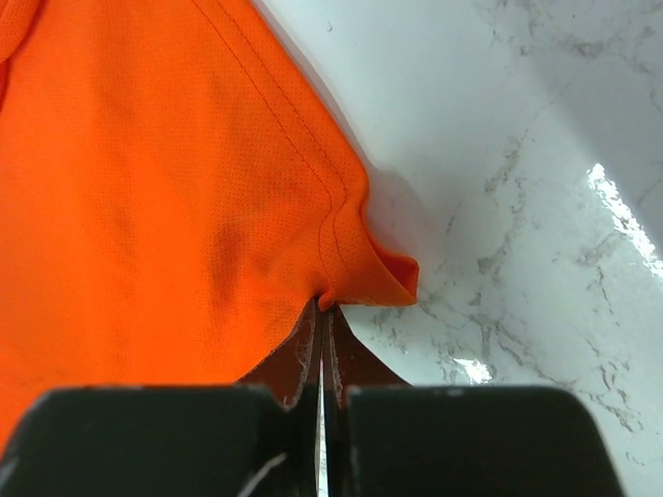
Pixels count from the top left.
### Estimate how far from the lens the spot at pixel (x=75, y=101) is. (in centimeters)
17.1 cm

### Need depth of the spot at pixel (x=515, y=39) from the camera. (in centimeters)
10.4 cm

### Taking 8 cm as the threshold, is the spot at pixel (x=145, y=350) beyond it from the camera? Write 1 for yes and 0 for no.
1

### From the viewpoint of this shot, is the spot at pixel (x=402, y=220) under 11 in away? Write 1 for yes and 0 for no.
1

